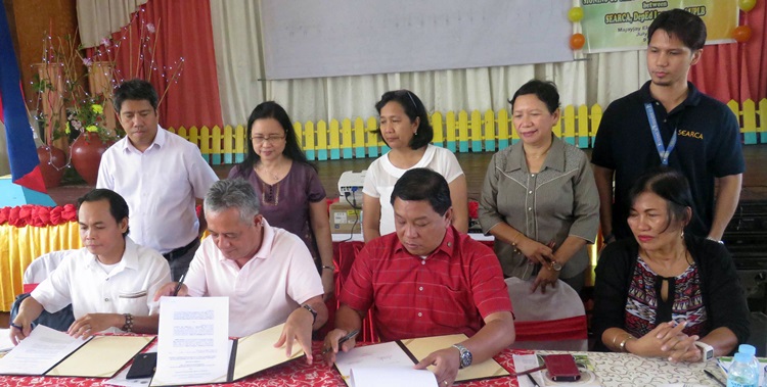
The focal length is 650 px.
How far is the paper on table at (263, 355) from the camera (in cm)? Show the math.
Edge pixels: (231, 378), (304, 351)
Actual span ≈ 20.9 cm
Span in the image = √((304 - 231)² + (378 - 351)²) = 78 px
Depth = focal length · actual span / span in the image = 650 · 20.9 / 78 = 174.2 cm
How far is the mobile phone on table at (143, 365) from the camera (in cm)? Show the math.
Edge pixels: (126, 378), (156, 352)
Actual span ≈ 10.5 cm
Span in the image = √((156 - 126)² + (378 - 352)²) = 40 px
Depth = focal length · actual span / span in the image = 650 · 10.5 / 40 = 170.6 cm
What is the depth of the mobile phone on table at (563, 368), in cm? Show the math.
Edge pixels: (545, 368), (578, 368)
Actual span ≈ 8.2 cm
Span in the image = 578 - 545 = 33 px
Depth = focal length · actual span / span in the image = 650 · 8.2 / 33 = 161.5 cm
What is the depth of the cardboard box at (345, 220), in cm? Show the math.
Edge pixels: (330, 218), (361, 218)
Actual span ≈ 17.5 cm
Span in the image = 361 - 330 = 31 px
Depth = focal length · actual span / span in the image = 650 · 17.5 / 31 = 366.9 cm
